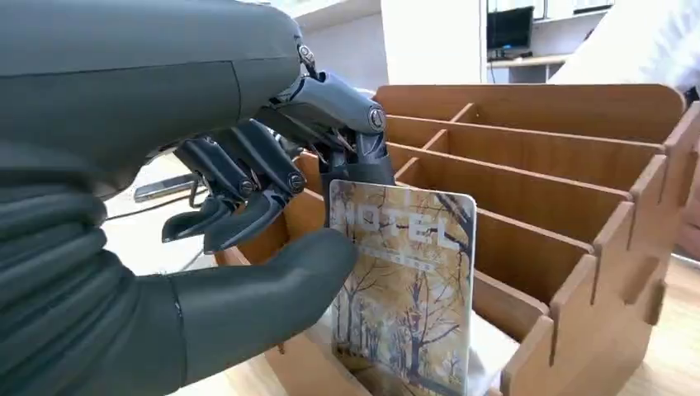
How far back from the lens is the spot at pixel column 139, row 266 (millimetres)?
Approximately 384 mm.
